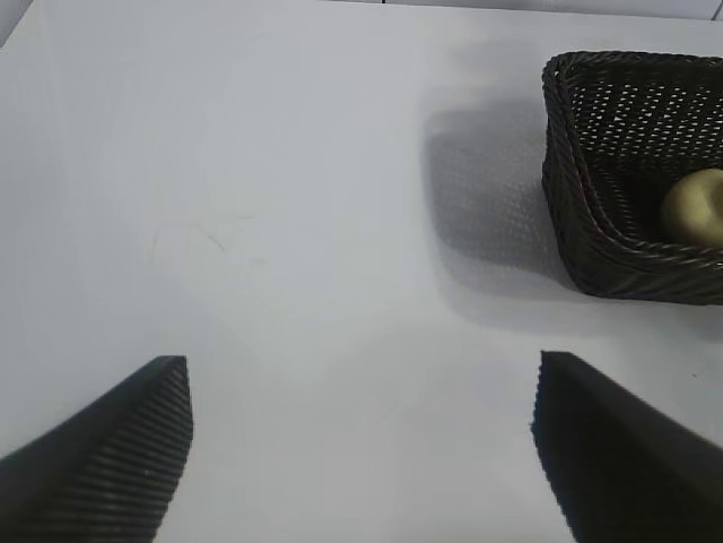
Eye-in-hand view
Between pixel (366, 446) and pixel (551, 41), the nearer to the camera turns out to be pixel (366, 446).
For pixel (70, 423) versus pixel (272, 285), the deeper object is pixel (272, 285).
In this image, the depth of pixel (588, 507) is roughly 102 millimetres.
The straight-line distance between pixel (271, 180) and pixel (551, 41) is 368 millimetres.
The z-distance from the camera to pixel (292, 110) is 541 millimetres.
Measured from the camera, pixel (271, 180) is 483 millimetres away.
